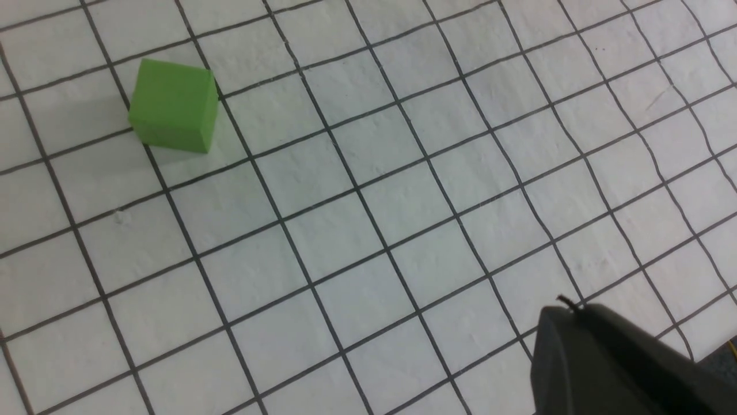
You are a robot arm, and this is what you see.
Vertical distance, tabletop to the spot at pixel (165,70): 34 millimeters.
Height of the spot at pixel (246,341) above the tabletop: 0 millimeters.
